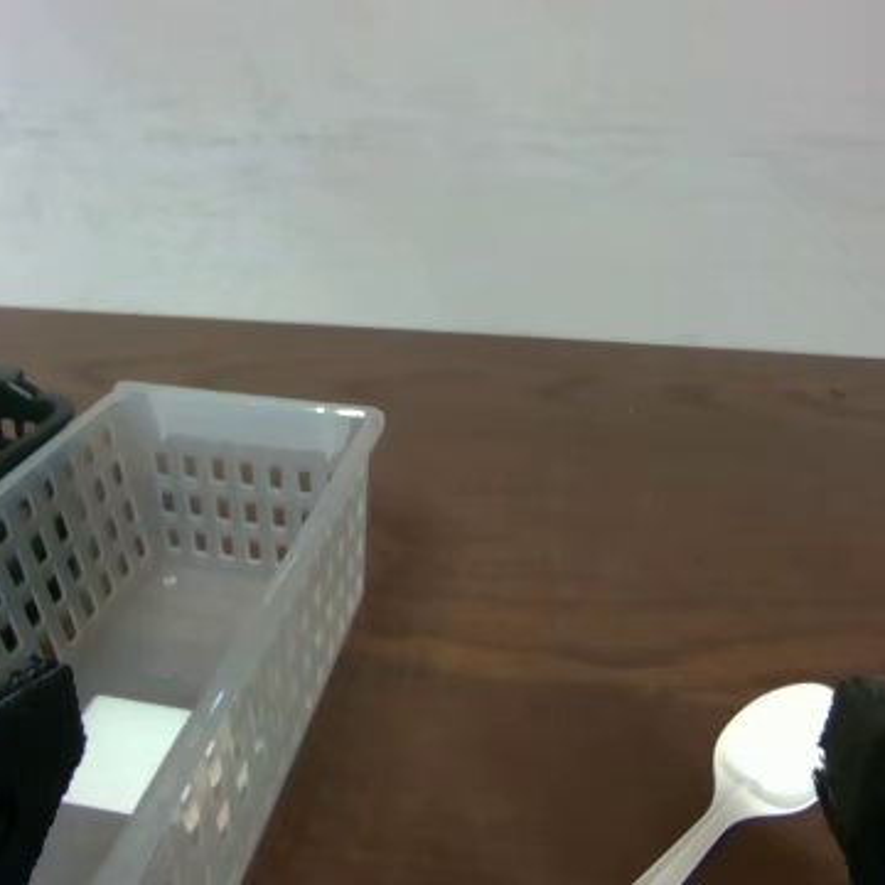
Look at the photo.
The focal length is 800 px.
To bring the fingertips to the spoon, the gripper must move 11.4 cm to the right, 14.8 cm down and 14.2 cm forward.
The sideways correction needed to align the end effector with the white basket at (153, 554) is 14.2 cm to the left.
The fingertips would come level with the white basket after a forward move of 25.2 cm.
